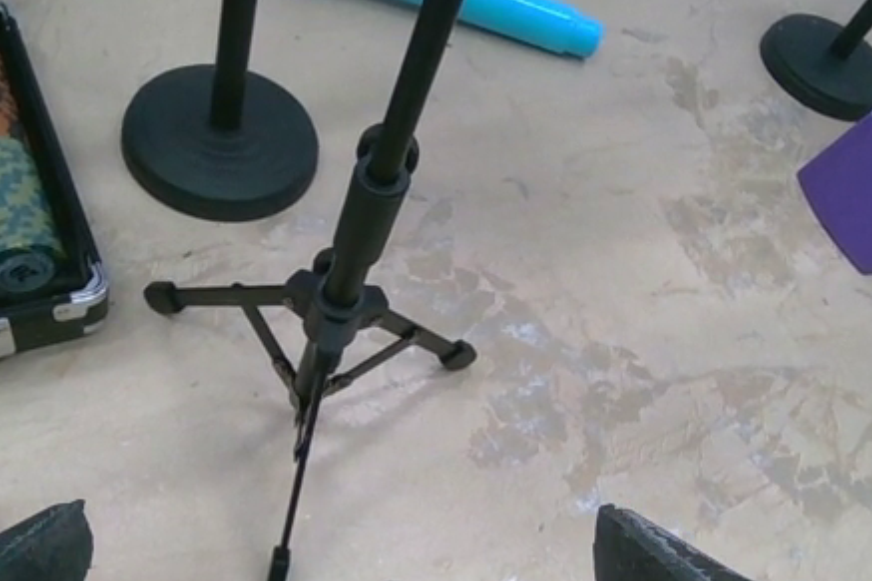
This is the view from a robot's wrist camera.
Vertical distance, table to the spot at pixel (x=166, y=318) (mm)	0
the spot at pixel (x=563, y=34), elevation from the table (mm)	20
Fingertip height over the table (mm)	228
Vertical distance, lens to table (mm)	366
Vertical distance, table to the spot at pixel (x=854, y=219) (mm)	20
